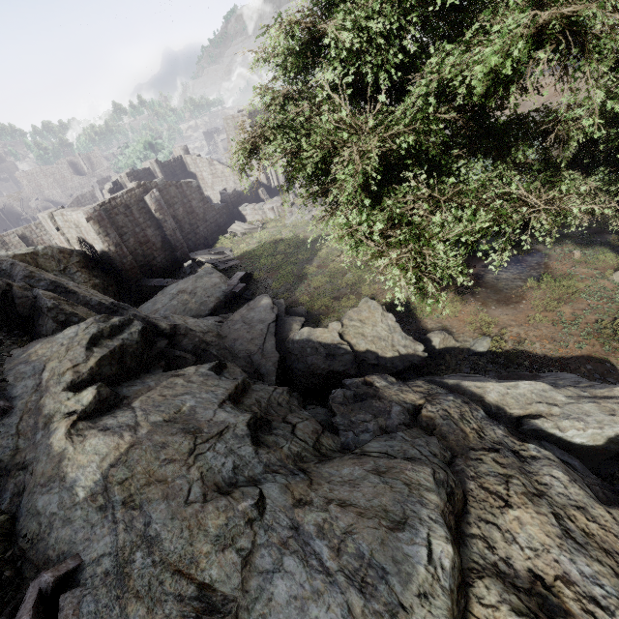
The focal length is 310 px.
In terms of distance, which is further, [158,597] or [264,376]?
[264,376]

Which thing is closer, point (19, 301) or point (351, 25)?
point (351, 25)

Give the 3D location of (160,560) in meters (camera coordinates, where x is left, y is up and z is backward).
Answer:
(1.72, -2.89, -3.56)

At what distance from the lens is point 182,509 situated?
3.99 meters

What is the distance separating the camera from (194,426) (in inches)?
202

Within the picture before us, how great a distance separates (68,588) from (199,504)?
1619mm

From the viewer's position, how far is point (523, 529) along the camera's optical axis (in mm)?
4082

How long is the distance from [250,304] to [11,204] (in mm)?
96789

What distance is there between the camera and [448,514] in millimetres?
3814

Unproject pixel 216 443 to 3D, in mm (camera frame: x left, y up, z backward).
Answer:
(1457, -2091, -4832)

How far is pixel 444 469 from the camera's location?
14.7ft

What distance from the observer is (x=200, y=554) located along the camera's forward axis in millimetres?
3479

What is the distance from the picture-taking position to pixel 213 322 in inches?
610

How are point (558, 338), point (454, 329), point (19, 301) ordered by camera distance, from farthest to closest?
1. point (454, 329)
2. point (558, 338)
3. point (19, 301)

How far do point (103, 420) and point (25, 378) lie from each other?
9.91ft

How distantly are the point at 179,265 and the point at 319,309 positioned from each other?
17646 millimetres

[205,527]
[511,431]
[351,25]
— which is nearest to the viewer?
[205,527]

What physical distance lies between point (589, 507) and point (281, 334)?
1101 centimetres

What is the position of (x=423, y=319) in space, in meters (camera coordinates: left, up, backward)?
(-5.02, -0.45, -13.67)

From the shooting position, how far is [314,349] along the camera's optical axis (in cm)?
1181

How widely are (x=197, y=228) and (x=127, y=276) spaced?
8.60 m

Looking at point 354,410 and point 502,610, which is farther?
point 354,410

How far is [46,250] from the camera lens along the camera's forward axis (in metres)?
19.1
